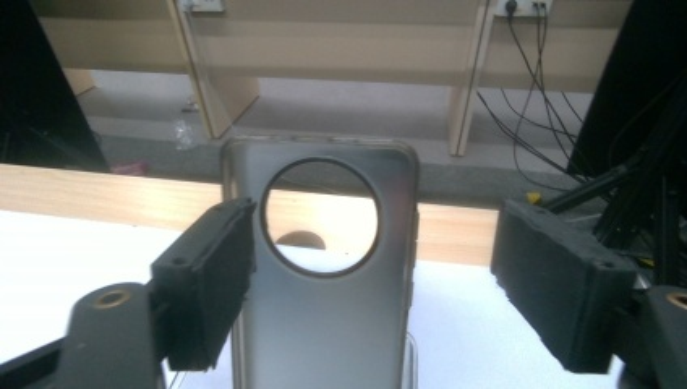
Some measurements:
* **the phone case depth from viewpoint (metres):** 0.16
